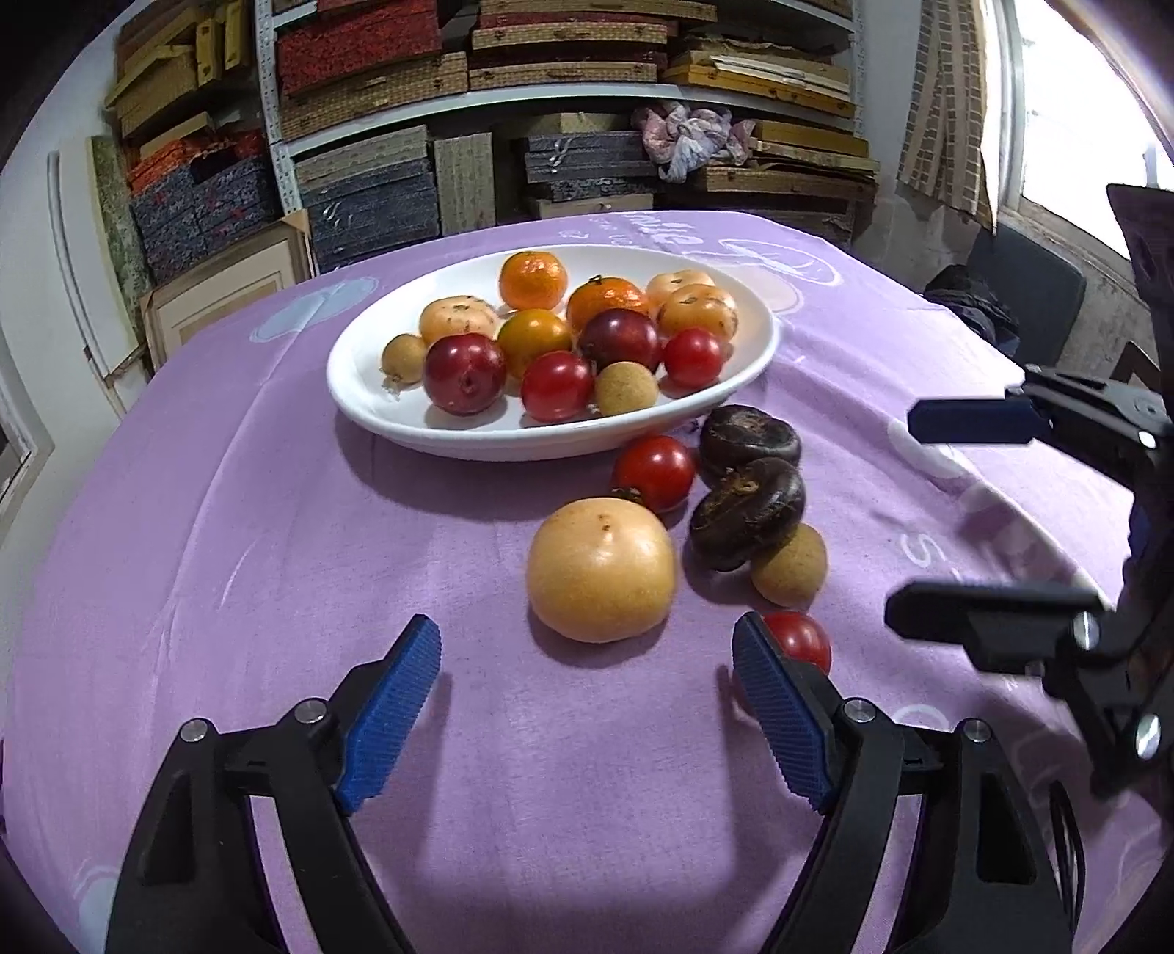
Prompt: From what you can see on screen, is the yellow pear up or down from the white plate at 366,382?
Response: down

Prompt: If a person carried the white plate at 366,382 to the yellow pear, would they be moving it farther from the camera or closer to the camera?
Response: closer

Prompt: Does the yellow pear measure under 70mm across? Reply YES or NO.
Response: YES.

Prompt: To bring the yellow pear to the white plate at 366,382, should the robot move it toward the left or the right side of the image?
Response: left

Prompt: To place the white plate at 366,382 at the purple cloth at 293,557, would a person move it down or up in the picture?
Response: down

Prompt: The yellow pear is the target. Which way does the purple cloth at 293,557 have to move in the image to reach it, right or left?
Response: right

